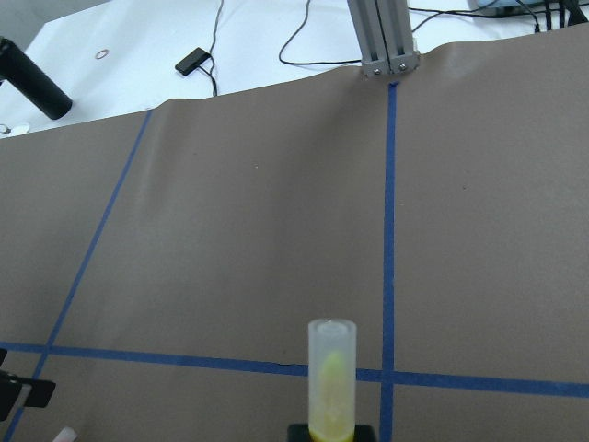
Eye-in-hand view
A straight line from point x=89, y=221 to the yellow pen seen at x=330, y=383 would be 21.8 inches long.
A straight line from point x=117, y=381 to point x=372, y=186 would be 13.5 inches long.
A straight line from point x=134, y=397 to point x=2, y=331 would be 9.8 inches long.
